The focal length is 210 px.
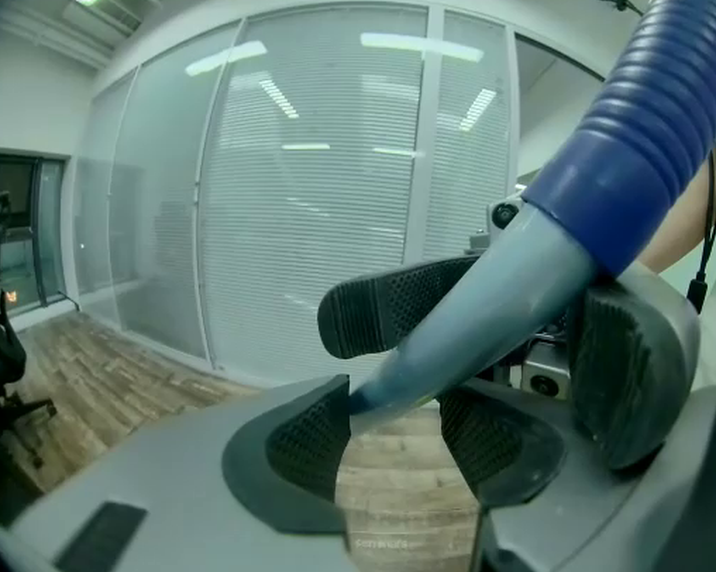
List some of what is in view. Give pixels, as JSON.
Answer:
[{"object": "handle", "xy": [499, 290]}]

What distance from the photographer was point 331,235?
1.05 metres

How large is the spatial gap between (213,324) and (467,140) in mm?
1867

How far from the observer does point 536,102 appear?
5.820 feet

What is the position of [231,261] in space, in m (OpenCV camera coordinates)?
(-0.743, -0.135, 1.181)

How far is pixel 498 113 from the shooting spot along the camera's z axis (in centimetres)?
74.9

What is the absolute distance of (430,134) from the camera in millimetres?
845

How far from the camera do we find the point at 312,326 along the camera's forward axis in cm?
120.4

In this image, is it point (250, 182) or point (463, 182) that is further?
point (250, 182)

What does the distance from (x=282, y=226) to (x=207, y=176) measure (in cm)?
60.3

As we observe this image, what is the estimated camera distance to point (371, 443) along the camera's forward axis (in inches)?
40.21

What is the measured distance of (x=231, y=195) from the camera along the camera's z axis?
3.543 feet

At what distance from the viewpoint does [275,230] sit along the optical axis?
1.09 metres

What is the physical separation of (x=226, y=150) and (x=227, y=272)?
0.71 m

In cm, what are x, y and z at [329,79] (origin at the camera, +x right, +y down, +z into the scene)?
(-19.7, -107.9, 84.2)

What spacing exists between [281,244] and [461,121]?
1.13 m

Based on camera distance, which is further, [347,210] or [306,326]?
[306,326]

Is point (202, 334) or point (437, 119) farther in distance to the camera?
point (202, 334)
